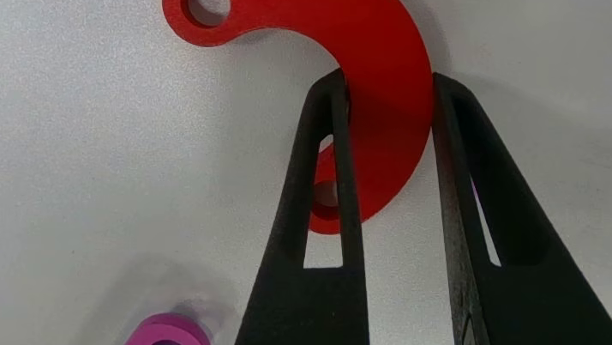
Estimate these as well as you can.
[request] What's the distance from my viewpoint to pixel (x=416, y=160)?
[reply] Roughly 12 centimeters.
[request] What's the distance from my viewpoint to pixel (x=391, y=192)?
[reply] Roughly 12 centimeters.
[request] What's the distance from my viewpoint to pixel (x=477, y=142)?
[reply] Roughly 10 centimeters.
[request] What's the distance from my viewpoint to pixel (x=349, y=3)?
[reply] Roughly 11 centimeters.
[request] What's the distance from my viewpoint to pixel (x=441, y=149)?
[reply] Roughly 11 centimeters.
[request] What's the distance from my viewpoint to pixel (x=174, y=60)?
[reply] Roughly 13 centimeters.
